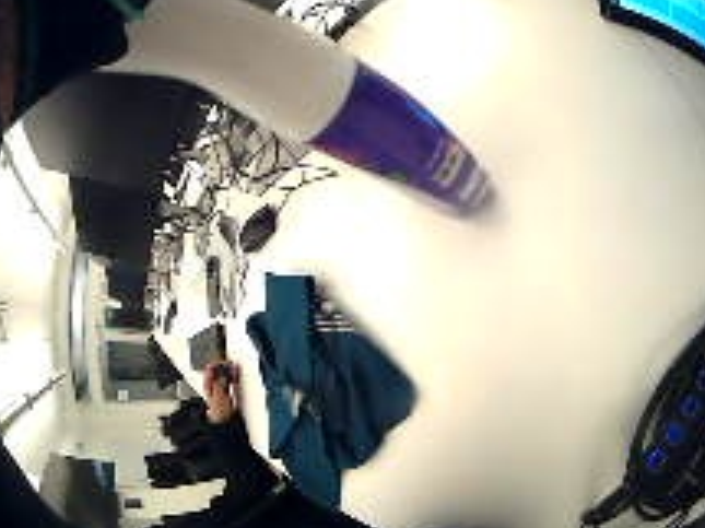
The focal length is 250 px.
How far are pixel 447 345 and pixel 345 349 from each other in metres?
0.099

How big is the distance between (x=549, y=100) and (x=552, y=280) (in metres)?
0.140

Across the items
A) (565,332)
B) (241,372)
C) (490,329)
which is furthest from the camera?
(241,372)

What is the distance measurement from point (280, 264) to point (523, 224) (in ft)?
1.117

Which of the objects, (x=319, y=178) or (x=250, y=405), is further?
(x=250, y=405)

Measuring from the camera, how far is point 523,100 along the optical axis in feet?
0.483

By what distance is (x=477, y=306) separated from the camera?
0.174 metres

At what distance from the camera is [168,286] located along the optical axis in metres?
1.385

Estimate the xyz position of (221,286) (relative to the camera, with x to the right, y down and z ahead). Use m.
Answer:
(-0.318, 0.059, 0.562)

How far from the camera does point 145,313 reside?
2001 mm

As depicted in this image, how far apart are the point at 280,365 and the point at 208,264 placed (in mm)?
454

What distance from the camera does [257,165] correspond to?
0.493 meters

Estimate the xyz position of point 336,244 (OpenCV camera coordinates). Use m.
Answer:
(-0.020, -0.023, 0.296)

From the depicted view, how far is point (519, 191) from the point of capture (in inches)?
6.05

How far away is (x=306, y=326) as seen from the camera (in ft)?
0.880

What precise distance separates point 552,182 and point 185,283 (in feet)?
4.176

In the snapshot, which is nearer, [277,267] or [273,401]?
[273,401]

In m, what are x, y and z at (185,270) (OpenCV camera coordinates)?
(-0.804, 0.043, 1.059)

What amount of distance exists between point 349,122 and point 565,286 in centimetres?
16.4

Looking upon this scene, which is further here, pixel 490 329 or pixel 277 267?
pixel 277 267

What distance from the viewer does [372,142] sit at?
100 millimetres

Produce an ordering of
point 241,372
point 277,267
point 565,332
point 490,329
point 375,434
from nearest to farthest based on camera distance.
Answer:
point 565,332, point 490,329, point 375,434, point 277,267, point 241,372

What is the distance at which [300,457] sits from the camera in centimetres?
29.2
